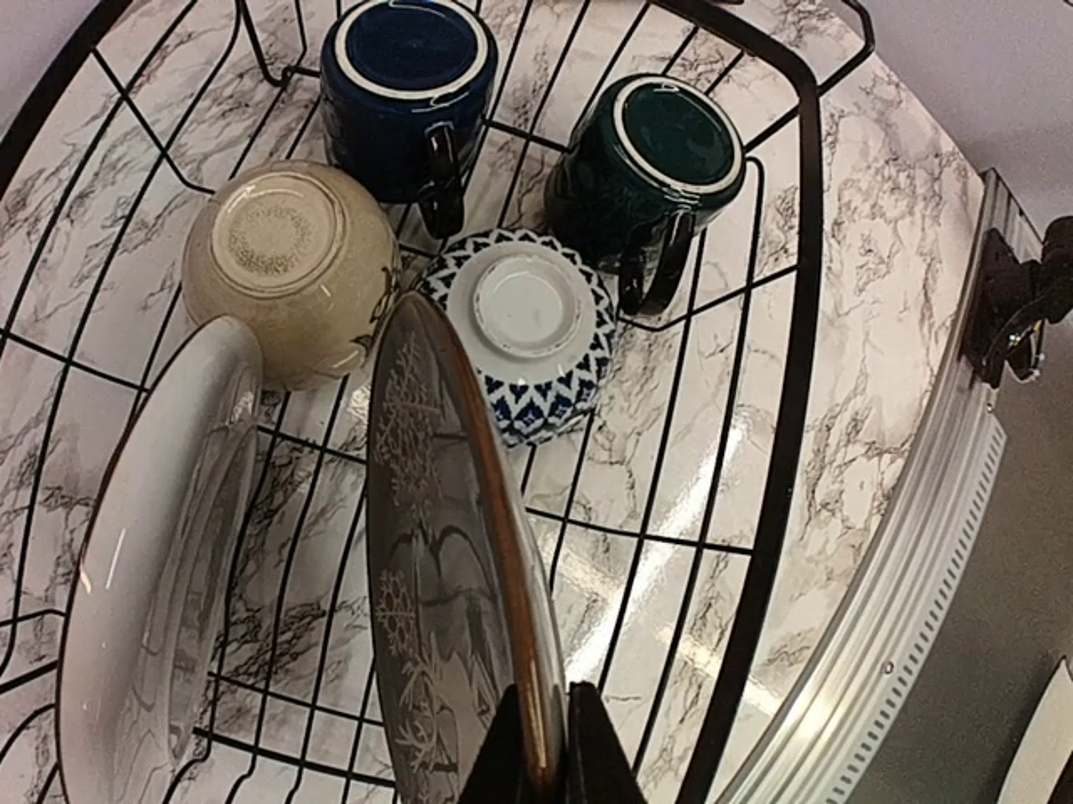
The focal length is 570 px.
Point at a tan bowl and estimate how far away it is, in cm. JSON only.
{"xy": [292, 250], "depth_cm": 21.3}
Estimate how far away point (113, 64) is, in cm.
26.8
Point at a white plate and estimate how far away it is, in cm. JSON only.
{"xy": [146, 595], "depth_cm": 10.3}
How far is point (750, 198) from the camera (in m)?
0.39
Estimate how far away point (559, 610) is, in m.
0.31
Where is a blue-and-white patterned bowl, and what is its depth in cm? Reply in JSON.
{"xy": [530, 310], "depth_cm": 24.8}
